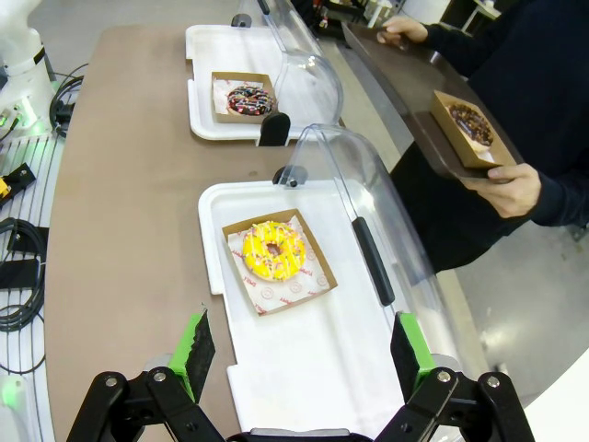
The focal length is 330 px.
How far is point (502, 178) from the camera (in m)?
0.377
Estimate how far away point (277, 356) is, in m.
0.430
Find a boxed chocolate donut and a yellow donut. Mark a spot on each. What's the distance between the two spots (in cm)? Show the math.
Boxed chocolate donut: pixel (244, 96), depth ~ 63.1 cm
Yellow donut: pixel (272, 246), depth ~ 48.6 cm
Gap in the image plane ~ 30.0 cm
Depth gap = 63.1 - 48.6 = 14.5 cm
Total distance = sqrt(gap in the image plane**2 + depth gap**2) = sqrt(30.0**2 + 14.5**2) = 33.3 cm
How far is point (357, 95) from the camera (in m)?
2.425
